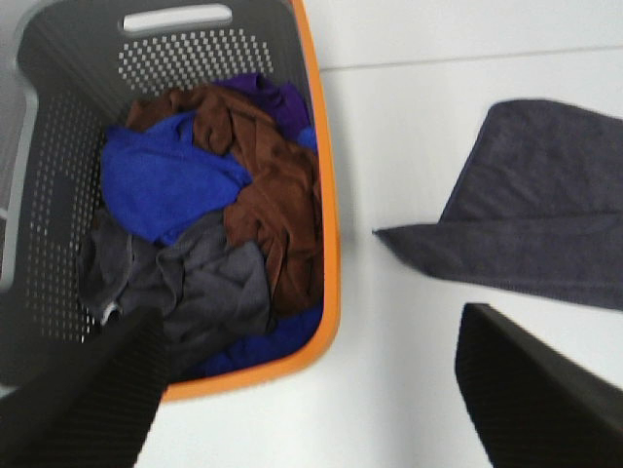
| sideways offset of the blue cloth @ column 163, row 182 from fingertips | left: 14.8 centimeters |
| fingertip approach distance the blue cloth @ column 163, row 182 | 38.3 centimeters |
